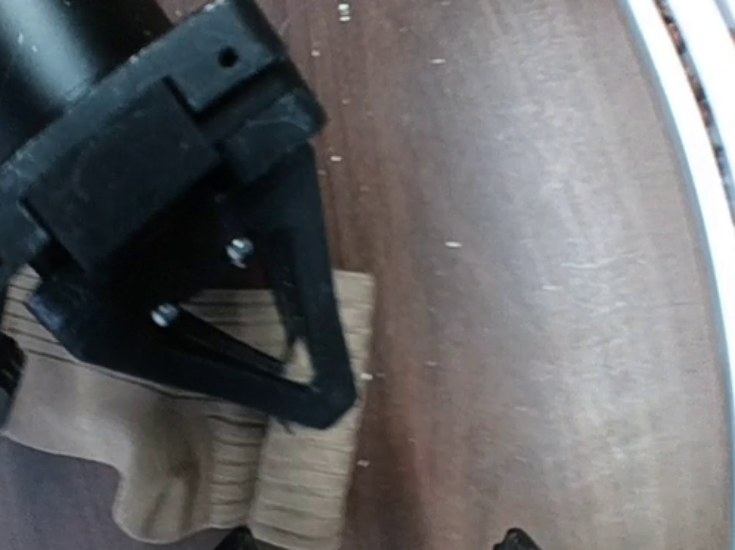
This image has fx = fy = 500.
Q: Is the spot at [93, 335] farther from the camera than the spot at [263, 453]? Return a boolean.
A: false
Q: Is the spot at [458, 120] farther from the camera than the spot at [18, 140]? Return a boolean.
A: true
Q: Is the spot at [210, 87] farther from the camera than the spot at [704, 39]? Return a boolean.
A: false
